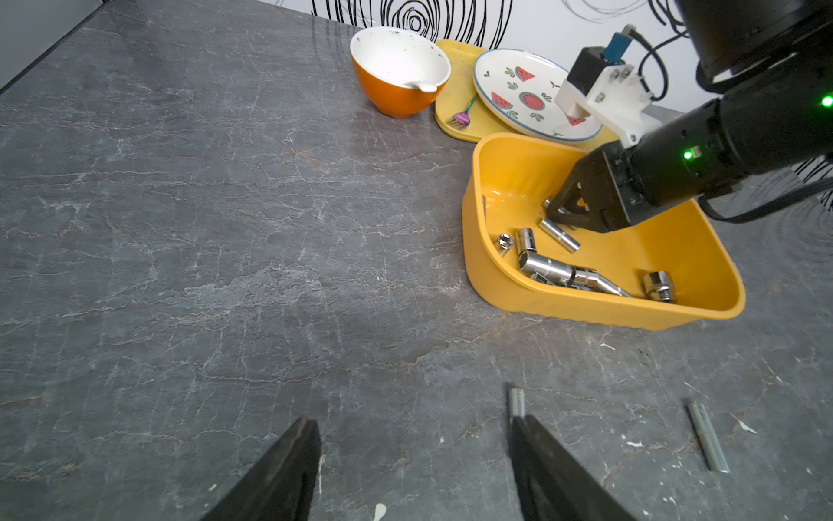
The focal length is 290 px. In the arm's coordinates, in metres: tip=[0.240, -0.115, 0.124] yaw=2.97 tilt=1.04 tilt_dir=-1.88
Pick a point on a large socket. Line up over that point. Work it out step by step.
Large socket: pixel (545, 266)
Going straight down, the gripper lands at: (372, 442)
Error right in the image ≈ 0.150 m
Error up in the image ≈ 0.136 m
Image right, in the arm's axes = (cos(yaw), sin(yaw)) = (cos(2.97), sin(2.97)) = (-0.985, 0.171)
Image up, in the arm's axes = (-sin(yaw), cos(yaw)) = (-0.171, -0.985)
Move = error right × image right + error up × image up = 0.150 × (-0.985, 0.171) + 0.136 × (-0.171, -0.985) = (-0.171, -0.108) m
Goal = tip + move = (0.240, -0.115) + (-0.171, -0.108) = (0.069, -0.223) m
Length of the move = √((-0.171)² + (-0.108)²) = 0.202 m
Lined up before the move (within 0.02 m)? 0.202 ≥ 0.02, so no
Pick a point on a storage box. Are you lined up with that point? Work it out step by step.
Storage box: pixel (495, 280)
Going straight down, the gripper lands at: (372, 442)
Error right in the image ≈ 0.082 m
Error up in the image ≈ 0.100 m
Image right, in the arm's axes = (cos(yaw), sin(yaw)) = (cos(2.97), sin(2.97)) = (-0.985, 0.171)
Image up, in the arm's axes = (-sin(yaw), cos(yaw)) = (-0.171, -0.985)
Move = error right × image right + error up × image up = 0.082 × (-0.985, 0.171) + 0.100 × (-0.171, -0.985) = (-0.098, -0.084) m
Goal = tip + move = (0.240, -0.115) + (-0.098, -0.084) = (0.142, -0.199) m
Length of the move = √((-0.098)² + (-0.084)²) = 0.129 m
Lined up (within 0.02 m)? 0.129 ≥ 0.02, so no
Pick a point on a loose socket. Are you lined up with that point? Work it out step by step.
Loose socket: pixel (516, 402)
Going straight down, the gripper lands at: (372, 442)
Error right in the image ≈ 0.106 m
Error up in the image ≈ 0.026 m
Image right, in the arm's axes = (cos(yaw), sin(yaw)) = (cos(2.97), sin(2.97)) = (-0.985, 0.171)
Image up, in the arm's axes = (-sin(yaw), cos(yaw)) = (-0.171, -0.985)
Move = error right × image right + error up × image up = 0.106 × (-0.985, 0.171) + 0.026 × (-0.171, -0.985) = (-0.109, -0.007) m
Goal = tip + move = (0.240, -0.115) + (-0.109, -0.007) = (0.131, -0.122) m
Length of the move = √((-0.109)² + (-0.007)²) = 0.109 m
Lined up (within 0.02 m)? 0.109 ≥ 0.02, so no
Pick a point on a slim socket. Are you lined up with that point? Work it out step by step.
Slim socket: pixel (559, 234)
Going straight down, the gripper lands at: (372, 442)
Error right in the image ≈ 0.186 m
Error up in the image ≈ 0.184 m
Image right, in the arm's axes = (cos(yaw), sin(yaw)) = (cos(2.97), sin(2.97)) = (-0.985, 0.171)
Image up, in the arm's axes = (-sin(yaw), cos(yaw)) = (-0.171, -0.985)
Move = error right × image right + error up × image up = 0.186 × (-0.985, 0.171) + 0.184 × (-0.171, -0.985) = (-0.215, -0.149) m
Goal = tip + move = (0.240, -0.115) + (-0.215, -0.149) = (0.025, -0.264) m
Length of the move = √((-0.215)² + (-0.149)²) = 0.262 m
Lined up (within 0.02 m)? 0.262 ≥ 0.02, so no
